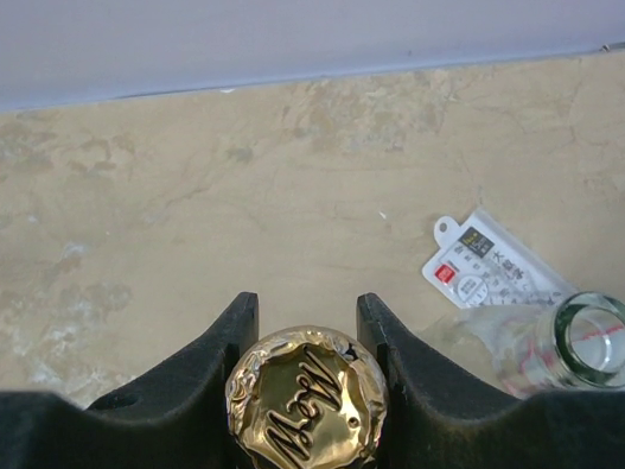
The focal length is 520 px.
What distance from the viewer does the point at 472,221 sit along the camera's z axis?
1.444 ft

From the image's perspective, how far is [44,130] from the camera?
0.461 metres

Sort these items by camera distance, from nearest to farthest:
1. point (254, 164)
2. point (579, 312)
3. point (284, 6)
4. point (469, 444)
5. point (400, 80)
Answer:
point (469, 444), point (579, 312), point (284, 6), point (254, 164), point (400, 80)

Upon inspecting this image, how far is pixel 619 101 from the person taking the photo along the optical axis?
49.6cm

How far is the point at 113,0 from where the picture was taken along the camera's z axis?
389mm

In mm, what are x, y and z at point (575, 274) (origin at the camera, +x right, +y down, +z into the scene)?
(222, 34, 432)

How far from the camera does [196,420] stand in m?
0.071

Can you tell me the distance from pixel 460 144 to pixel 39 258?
376 mm

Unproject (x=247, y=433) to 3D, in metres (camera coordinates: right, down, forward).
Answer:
(-0.011, 0.033, 0.084)

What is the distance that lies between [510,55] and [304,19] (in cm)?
22.4

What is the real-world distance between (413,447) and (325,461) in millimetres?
17

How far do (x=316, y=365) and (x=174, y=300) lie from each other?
34.4cm

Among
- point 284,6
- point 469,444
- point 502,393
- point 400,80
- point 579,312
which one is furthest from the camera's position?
point 400,80

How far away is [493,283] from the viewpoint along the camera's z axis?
0.421 metres

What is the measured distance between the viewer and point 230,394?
3.42 inches

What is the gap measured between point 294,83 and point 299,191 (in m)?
0.112

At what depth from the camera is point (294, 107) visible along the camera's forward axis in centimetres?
47.9

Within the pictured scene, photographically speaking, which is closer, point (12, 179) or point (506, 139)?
point (12, 179)

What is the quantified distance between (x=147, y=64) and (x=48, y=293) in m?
0.213

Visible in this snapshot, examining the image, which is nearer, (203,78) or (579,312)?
(579,312)

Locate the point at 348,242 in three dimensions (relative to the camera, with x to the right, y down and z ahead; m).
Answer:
(0.030, 0.007, 0.435)

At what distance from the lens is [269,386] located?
0.284ft

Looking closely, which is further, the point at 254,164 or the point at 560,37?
the point at 560,37
